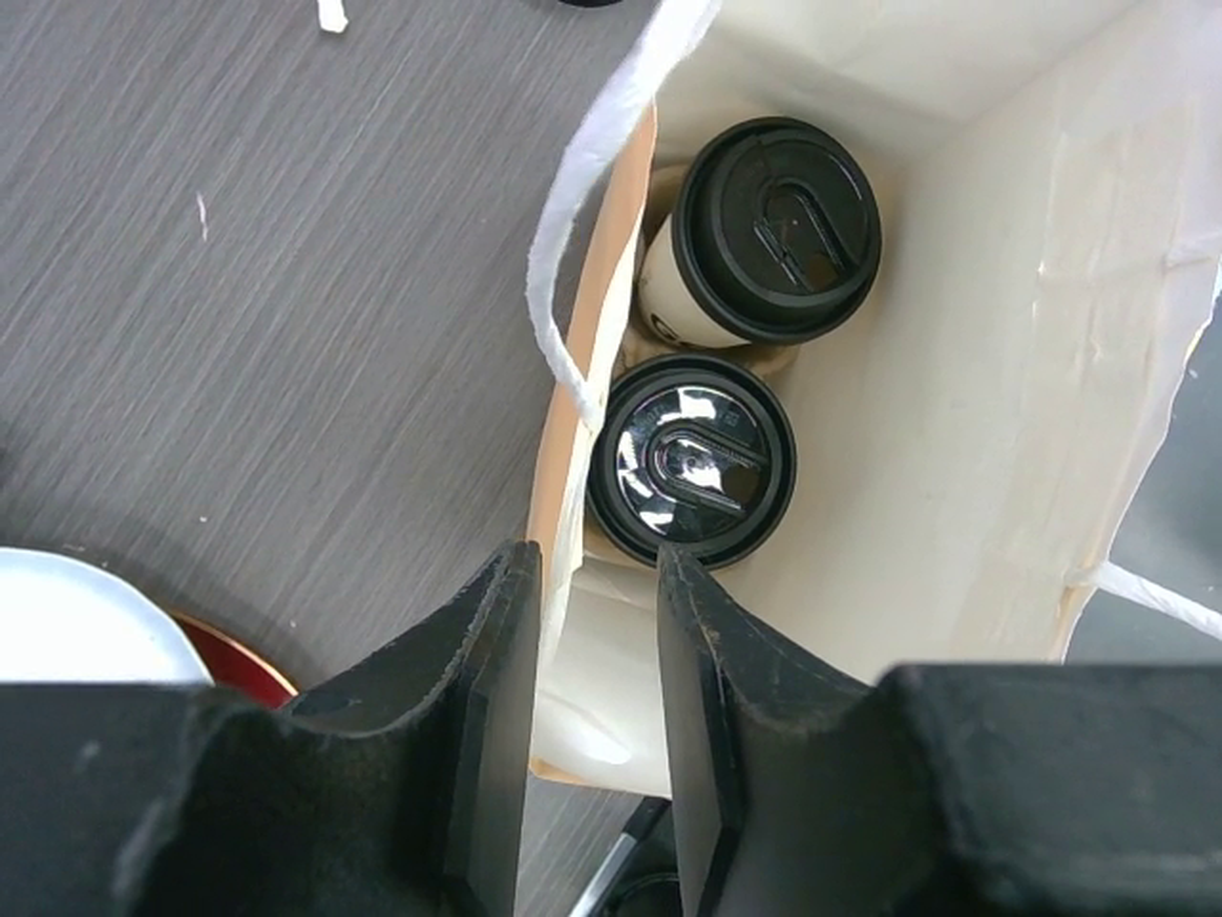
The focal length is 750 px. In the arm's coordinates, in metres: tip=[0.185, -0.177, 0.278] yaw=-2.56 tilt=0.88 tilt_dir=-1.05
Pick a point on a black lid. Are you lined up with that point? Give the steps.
Black lid: pixel (778, 228)
Spot straight below the gripper: (563, 494)
Offset right in the picture ~ 0.077 m
Offset up in the picture ~ 0.106 m
Picture right, in the arm's axes = (cos(yaw), sin(yaw)) = (cos(-2.56), sin(-2.56)) = (-0.836, -0.549)
Picture up, in the arm's axes = (-sin(yaw), cos(yaw)) = (0.549, -0.836)
Move = offset right * picture right + offset up * picture up = 0.077 * (-0.836, -0.549) + 0.106 * (0.549, -0.836) = (-0.006, -0.131) m
Goal = tip + move = (0.185, -0.177) + (-0.006, -0.131) = (0.179, -0.308) m
Distance to move = sqrt((-0.006)**2 + (-0.131)**2) = 0.131 m
Lined up (within 0.02 m)? 0.131 >= 0.02, so no
